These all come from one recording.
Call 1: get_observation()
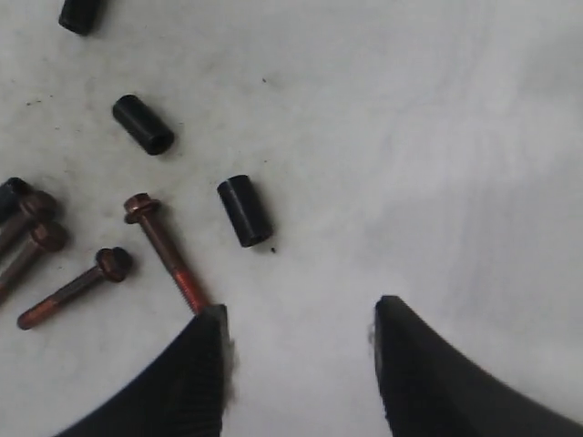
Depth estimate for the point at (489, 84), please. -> 204 mm.
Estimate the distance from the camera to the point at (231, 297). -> 225 mm.
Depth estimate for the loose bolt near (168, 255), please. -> 230 mm.
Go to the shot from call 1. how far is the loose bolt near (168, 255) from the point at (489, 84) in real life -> 174 mm.
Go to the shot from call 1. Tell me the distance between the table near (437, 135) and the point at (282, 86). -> 82 mm.
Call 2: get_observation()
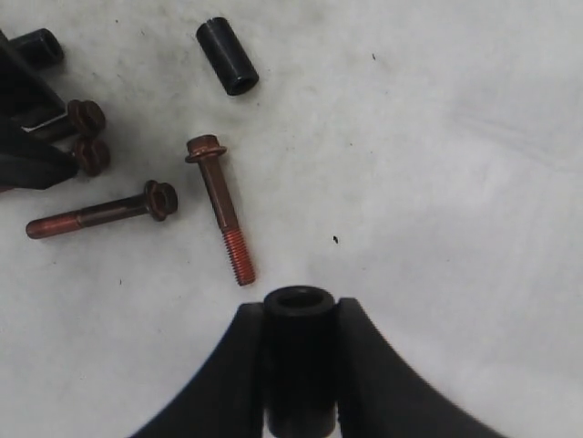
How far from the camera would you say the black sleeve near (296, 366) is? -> 101 mm.
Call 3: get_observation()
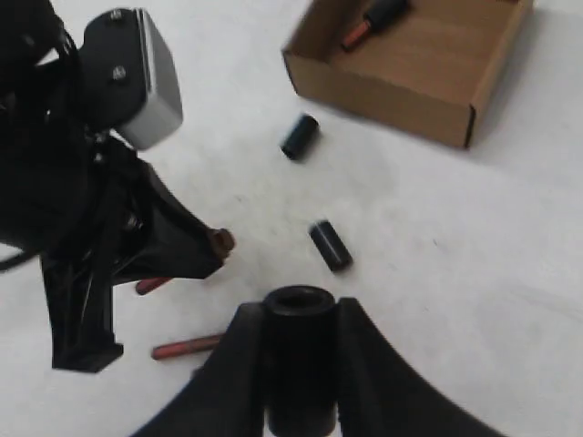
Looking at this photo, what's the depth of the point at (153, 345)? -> 318 mm.
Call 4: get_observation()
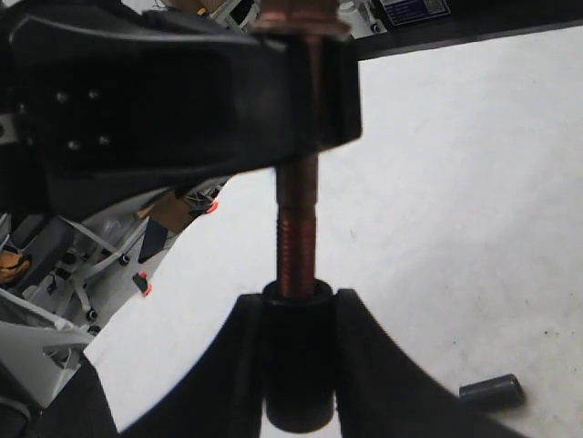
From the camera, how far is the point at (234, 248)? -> 563 mm.
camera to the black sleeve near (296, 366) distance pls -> 104 mm.
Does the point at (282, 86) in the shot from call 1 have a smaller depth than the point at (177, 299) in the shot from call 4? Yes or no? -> Yes.
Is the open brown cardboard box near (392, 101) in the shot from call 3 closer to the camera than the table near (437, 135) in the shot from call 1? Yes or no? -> No.
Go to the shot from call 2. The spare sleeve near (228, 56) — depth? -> 205 mm.
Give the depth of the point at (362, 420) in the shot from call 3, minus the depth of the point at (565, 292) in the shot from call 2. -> -120 mm.
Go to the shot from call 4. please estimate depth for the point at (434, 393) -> 76 mm.
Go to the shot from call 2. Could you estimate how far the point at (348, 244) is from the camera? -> 209 mm.
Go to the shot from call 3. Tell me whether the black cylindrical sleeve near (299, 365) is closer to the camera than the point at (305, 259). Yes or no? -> Yes.
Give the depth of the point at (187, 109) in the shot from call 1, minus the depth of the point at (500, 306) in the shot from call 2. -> 43 mm.
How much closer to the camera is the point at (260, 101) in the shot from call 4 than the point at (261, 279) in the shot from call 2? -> 118 mm.
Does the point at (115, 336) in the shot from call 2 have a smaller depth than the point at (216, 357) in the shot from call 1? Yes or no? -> No.
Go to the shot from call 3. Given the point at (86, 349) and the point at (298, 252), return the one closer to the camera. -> The point at (86, 349).
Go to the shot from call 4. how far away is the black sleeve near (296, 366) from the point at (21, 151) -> 101 mm.
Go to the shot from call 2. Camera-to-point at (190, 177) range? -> 216 mm.
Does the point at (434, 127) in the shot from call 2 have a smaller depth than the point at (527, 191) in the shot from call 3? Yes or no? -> Yes.
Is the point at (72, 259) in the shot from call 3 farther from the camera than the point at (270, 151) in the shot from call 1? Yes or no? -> No.
